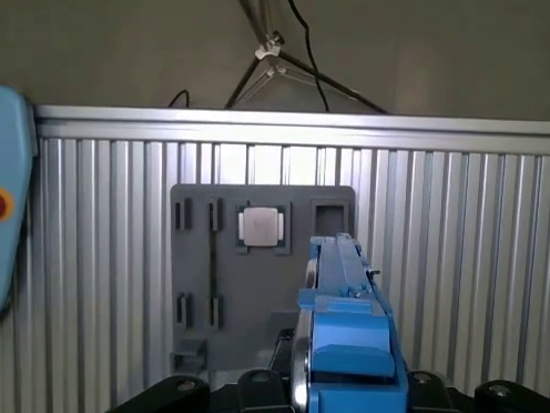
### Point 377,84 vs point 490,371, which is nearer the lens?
point 490,371

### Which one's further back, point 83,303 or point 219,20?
point 219,20

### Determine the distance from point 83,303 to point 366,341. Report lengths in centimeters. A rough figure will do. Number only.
50

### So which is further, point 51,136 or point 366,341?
point 51,136

